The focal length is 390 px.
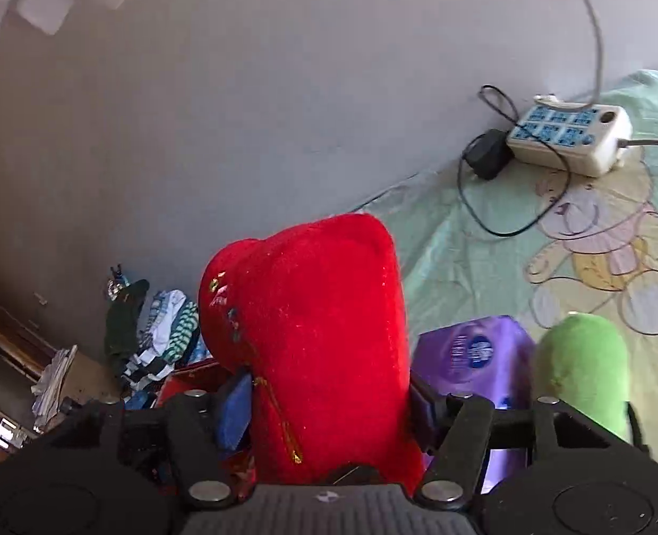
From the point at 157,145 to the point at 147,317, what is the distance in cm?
40.6

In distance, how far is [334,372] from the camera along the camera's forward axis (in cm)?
11.4

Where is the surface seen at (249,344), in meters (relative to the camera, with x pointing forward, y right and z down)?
(0.121, -0.025, 0.024)

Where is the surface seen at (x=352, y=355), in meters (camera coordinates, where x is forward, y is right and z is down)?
(0.116, 0.007, 0.026)

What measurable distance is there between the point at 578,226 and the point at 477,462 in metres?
0.376

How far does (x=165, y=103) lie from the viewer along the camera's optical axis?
655 mm

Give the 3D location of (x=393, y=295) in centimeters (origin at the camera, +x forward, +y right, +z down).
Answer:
(12.3, 2.0, 0.9)

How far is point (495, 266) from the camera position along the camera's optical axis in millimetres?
410

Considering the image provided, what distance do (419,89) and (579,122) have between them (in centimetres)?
24.4

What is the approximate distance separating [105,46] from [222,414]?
76.9 cm

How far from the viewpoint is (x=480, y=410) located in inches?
3.31

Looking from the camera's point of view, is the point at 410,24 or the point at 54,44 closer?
the point at 410,24

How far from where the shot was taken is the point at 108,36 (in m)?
0.557

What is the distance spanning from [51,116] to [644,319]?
1.108 metres

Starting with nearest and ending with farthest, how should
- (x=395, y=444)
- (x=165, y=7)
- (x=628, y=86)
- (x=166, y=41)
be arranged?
(x=395, y=444) < (x=628, y=86) < (x=165, y=7) < (x=166, y=41)

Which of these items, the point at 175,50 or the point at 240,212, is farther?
the point at 240,212

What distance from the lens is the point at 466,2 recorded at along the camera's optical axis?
0.420m

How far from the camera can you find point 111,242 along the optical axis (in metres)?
1.035

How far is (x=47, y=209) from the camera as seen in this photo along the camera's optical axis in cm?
100.8

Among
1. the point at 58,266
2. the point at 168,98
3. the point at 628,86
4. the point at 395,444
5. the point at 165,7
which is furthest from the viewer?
the point at 58,266

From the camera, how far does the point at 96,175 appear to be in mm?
844

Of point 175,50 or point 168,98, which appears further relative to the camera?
point 168,98

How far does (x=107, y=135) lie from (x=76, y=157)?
152 millimetres
